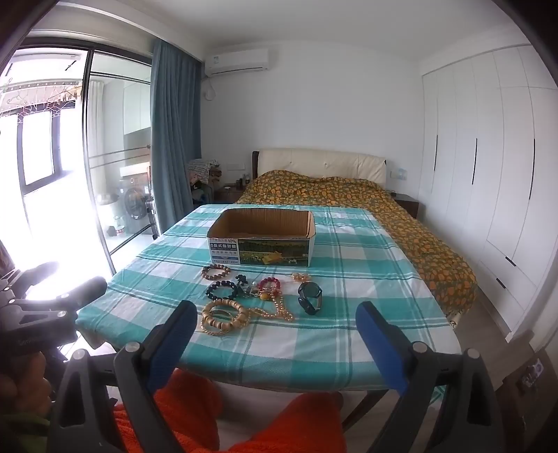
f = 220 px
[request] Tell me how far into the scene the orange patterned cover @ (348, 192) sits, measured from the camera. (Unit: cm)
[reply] 229.0 cm.
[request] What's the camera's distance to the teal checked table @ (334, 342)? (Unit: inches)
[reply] Estimated at 13.4 in.
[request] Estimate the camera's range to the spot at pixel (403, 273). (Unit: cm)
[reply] It's about 51.2 cm away.
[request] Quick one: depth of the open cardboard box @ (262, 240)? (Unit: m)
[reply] Maybe 0.537 m.
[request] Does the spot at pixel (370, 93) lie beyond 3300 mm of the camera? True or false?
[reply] False.
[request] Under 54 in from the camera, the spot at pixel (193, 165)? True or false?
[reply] False.
